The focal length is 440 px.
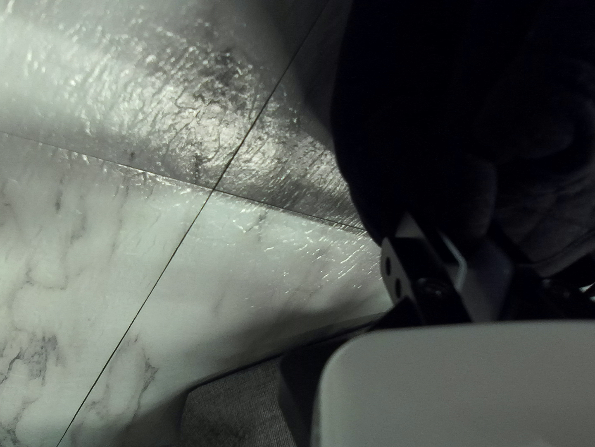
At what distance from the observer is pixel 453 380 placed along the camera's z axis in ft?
0.236

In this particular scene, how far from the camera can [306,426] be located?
89mm

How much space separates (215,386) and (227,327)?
0.067 meters

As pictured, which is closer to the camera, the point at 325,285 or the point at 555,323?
the point at 555,323

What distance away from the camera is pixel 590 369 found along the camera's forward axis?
0.075m

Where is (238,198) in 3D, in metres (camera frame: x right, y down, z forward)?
(-0.034, -0.015, 0.248)

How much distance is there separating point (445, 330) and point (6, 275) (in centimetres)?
22.1

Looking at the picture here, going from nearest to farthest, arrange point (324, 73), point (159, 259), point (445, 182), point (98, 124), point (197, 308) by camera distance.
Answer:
point (445, 182) → point (98, 124) → point (324, 73) → point (159, 259) → point (197, 308)

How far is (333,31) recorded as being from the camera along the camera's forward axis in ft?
0.668

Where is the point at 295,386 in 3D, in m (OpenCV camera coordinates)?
(-0.001, 0.036, 0.098)

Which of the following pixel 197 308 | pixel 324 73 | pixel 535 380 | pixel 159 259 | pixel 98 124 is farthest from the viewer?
pixel 197 308

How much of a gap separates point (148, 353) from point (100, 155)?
0.578 ft

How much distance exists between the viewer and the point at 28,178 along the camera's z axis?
185 millimetres

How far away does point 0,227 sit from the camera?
0.639 feet

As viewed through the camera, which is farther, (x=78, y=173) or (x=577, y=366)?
(x=78, y=173)

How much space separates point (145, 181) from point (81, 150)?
3.5cm

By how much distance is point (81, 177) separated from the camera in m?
0.196

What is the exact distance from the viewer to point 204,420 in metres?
0.356

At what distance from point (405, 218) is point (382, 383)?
0.290 feet

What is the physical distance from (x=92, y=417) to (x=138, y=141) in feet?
0.857

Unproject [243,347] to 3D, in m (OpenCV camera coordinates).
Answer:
(-0.045, 0.104, 0.363)

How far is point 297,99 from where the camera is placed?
22.0 cm

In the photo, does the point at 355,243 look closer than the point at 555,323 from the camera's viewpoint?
No
